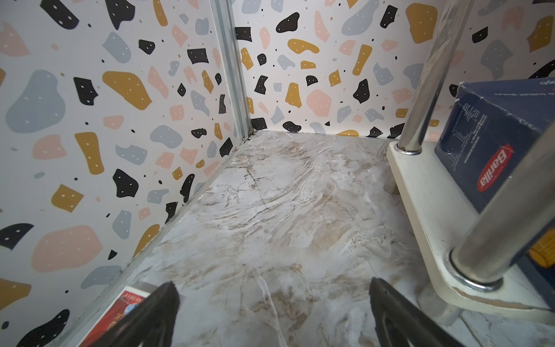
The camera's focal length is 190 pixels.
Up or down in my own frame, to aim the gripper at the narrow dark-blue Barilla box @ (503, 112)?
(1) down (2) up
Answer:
(2) up
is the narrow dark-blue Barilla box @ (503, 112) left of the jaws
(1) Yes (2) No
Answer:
(2) No
